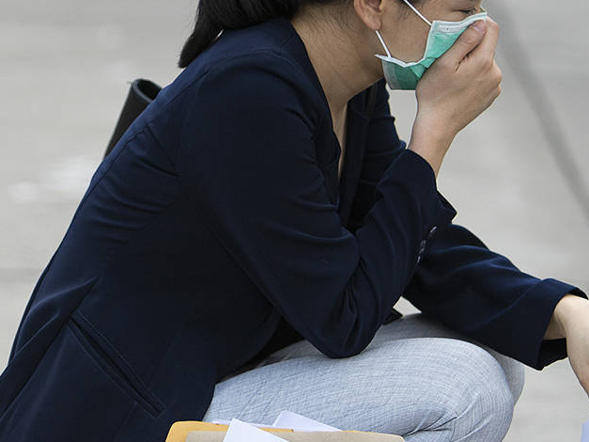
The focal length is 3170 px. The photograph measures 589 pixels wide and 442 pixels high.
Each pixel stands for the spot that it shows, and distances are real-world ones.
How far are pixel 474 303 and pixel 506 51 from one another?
37.6 ft

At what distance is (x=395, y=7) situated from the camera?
4.70m

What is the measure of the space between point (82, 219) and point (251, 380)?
371 millimetres

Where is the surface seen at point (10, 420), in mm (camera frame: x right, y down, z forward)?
(-433, 305, 4827)

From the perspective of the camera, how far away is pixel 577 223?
11.2m

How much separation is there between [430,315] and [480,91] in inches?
24.9

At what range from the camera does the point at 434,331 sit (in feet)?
17.4

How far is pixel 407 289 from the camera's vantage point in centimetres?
538

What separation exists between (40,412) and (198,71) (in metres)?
0.56

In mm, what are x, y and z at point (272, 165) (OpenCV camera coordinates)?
(-31, -78, 4539)

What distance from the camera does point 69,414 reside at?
4684 millimetres

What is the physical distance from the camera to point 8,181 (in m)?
11.8

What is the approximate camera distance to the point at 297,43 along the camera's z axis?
474cm

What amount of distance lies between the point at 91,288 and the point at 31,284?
16.3 ft

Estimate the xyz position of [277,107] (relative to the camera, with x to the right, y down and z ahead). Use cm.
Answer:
(-2, -16, 454)

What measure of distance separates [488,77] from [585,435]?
575 mm

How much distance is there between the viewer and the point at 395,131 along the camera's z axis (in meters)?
5.45

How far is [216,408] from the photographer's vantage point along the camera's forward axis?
16.0ft
